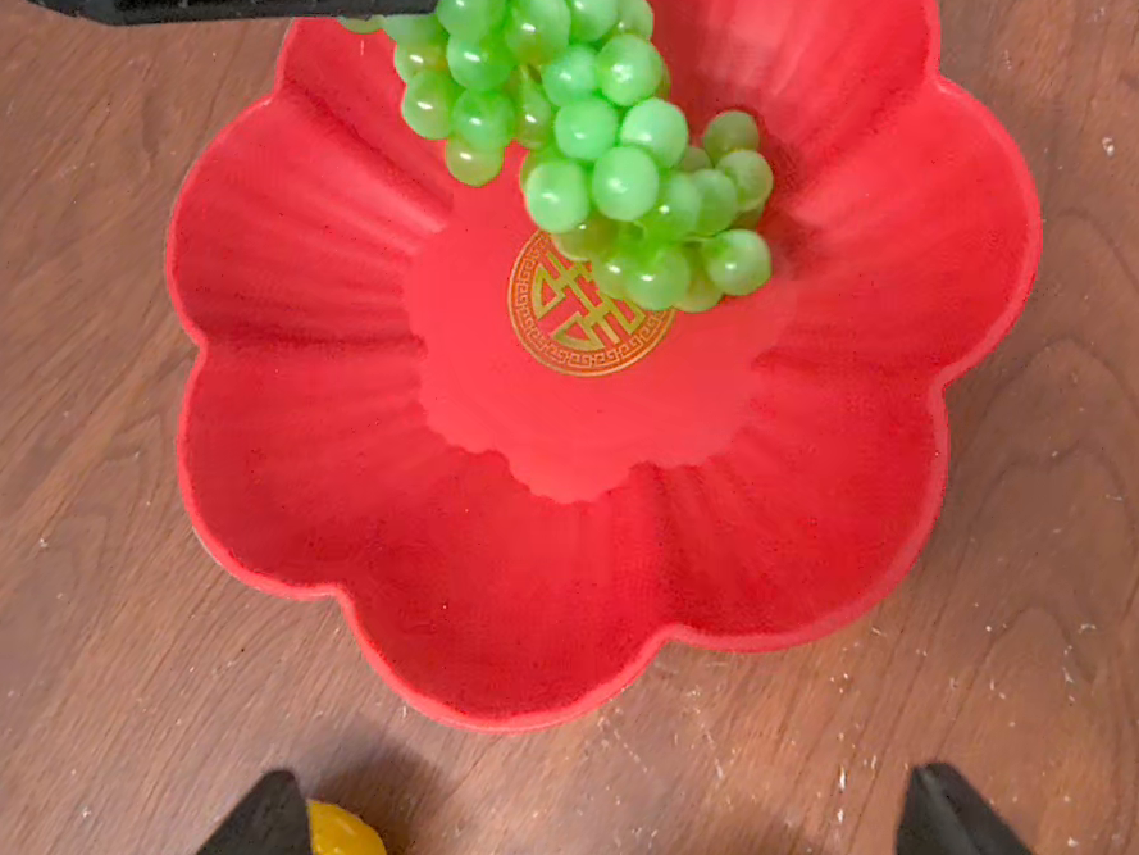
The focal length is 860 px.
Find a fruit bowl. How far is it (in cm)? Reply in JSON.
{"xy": [555, 478], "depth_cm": 27.7}
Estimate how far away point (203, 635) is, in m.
0.29
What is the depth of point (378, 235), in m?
0.31
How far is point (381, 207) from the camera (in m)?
0.31
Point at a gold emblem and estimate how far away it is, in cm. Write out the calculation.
Pixel: (589, 333)
Opposite edges: (510, 277), (639, 358)
Size in pixels = √((639 − 510)² + (358 − 277)²) = 152 px
Actual size ≈ 5.4 cm
Distance = focal length × actual size / size in pixels = 860 × 5.4 / 152 = 30.6 cm
